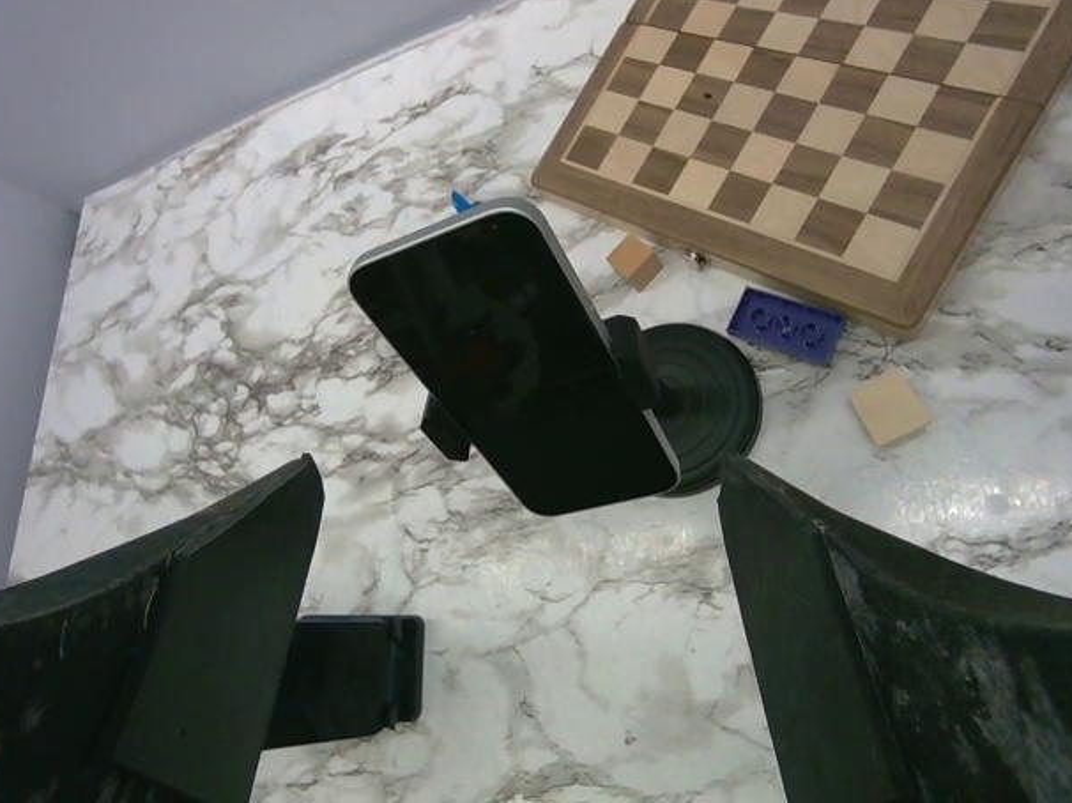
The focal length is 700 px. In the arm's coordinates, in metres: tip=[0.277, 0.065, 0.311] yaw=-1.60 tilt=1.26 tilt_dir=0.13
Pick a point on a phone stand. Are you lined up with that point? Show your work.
Phone stand: at (685, 370)
Going straight down, the gripper lands at: (766, 573)
Gap right in the picture ≈ -0.032 m
Gap up in the picture ≈ 0.124 m
Picture right, in the arm's axes = (cos(yaw), sin(yaw)) = (cos(-1.60), sin(-1.60)) = (-0.029, -1.000)
Picture up, in the arm's axes = (-sin(yaw), cos(yaw)) = (1.000, -0.029)
Move = gap right × picture right + gap up × picture up = -0.032 × (-0.029, -1.000) + 0.124 × (1.000, -0.029) = (0.125, 0.028) m
Target = tip + move = (0.277, 0.065) + (0.125, 0.028) = (0.402, 0.093) m
Distance to move = √(0.125² + 0.028²) = 0.128 m
Lined up (within 0.02 m)? 0.128 ≥ 0.02, so no
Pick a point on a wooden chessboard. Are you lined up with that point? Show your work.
Wooden chessboard: at (814, 121)
Going straight down, the gripper lands at: (766, 573)
Gap right in the picture ≈ 0.068 m
Gap up in the picture ≈ 0.269 m
Picture right, in the arm's axes = (cos(yaw), sin(yaw)) = (cos(-1.60), sin(-1.60)) = (-0.029, -1.000)
Picture up, in the arm's axes = (-sin(yaw), cos(yaw)) = (1.000, -0.029)
Move = gap right × picture right + gap up × picture up = 0.068 × (-0.029, -1.000) + 0.269 × (1.000, -0.029) = (0.267, -0.076) m
Target = tip + move = (0.277, 0.065) + (0.267, -0.076) = (0.544, -0.011) m
Distance to move = √(0.267² + (-0.076)²) = 0.278 m
Lined up (within 0.02 m)? 0.278 ≥ 0.02, so no
